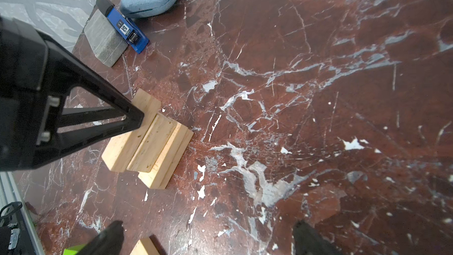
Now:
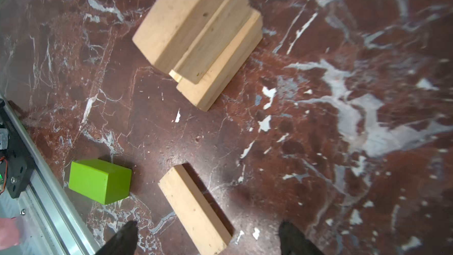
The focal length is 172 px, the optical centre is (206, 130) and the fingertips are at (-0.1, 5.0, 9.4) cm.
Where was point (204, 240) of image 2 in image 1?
out of view
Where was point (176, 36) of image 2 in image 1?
[122, 151]
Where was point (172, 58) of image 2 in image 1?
[123, 163]
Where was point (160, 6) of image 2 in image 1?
[114, 137]
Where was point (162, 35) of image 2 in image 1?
[115, 153]
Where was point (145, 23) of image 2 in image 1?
[108, 147]
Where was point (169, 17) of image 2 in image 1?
[119, 142]
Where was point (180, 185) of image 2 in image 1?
out of view
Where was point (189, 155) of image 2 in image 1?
[154, 227]
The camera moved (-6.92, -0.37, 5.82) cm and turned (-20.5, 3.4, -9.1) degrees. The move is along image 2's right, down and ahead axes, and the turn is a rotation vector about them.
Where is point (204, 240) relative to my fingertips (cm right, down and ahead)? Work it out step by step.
Match in image 1: out of view, so can't triangulate
Estimated depth ≈ 14.1 cm
Right of the camera ≈ -0.2 cm
Down from the camera ≈ 8.4 cm
Offset = (right, down, depth) - fingertips = (-0.2, 8.4, 14.1) - (-0.1, 5.0, 9.4) = (-0.1, 3.4, 4.7) cm
Would closing now pinch that exact spot? no
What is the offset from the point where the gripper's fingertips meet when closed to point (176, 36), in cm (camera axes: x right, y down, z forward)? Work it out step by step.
Match in image 1: (122, 151)
Lens distortion: small
With the camera's turn undone = (122, 151) rotated by (20.5, -3.4, 9.1) degrees = (108, 73)
Parallax in x = 108 - 176 = -68 px
Pixels from centre = 108 - 206 = -98 px
Depth = (focal length · move right - pixels from centre · move ahead) / parallax = (172 · (-6.92) - (-98) · 5.82) / (-68) = (-1190.24 - (-570.36)) / (-68) = -619.88 / (-68) = 9.1 cm
Right of the camera ≈ -1.6 cm
Down from the camera ≈ -4.7 cm
Offset = (right, down, depth) - fingertips = (-1.6, -4.7, 9.1) - (-0.1, 5.0, 9.4) = (-1.5, -9.7, -0.3) cm
Would closing now pinch that exact spot? no
